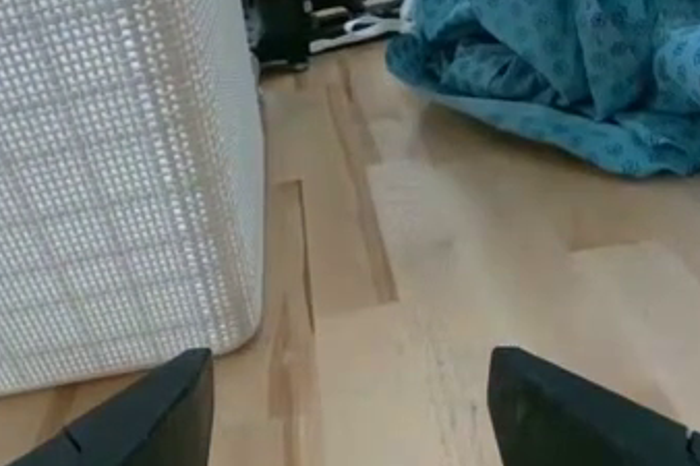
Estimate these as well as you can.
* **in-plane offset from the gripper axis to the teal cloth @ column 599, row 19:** right by 16cm, then up by 5cm
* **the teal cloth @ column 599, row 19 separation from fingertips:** 34cm
